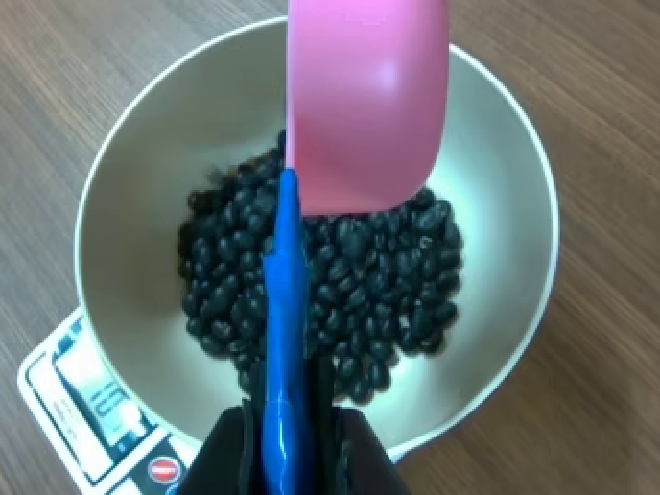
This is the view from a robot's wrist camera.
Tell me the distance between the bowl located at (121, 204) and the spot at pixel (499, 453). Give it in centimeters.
19.2 centimeters.
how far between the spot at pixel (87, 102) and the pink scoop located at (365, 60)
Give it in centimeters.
28.7 centimeters.
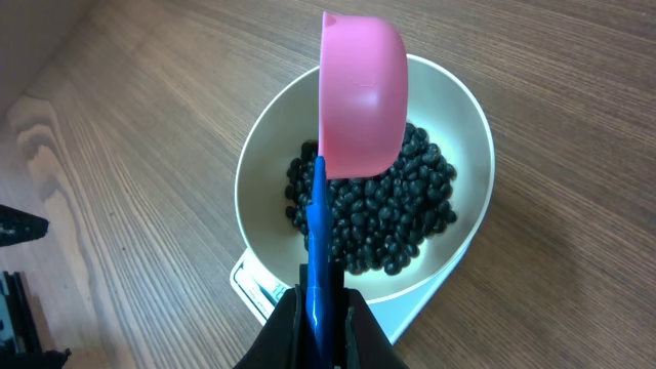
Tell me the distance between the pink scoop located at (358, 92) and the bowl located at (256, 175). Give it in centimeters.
13.9 centimeters.
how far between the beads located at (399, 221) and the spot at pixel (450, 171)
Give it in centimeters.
5.1 centimeters.
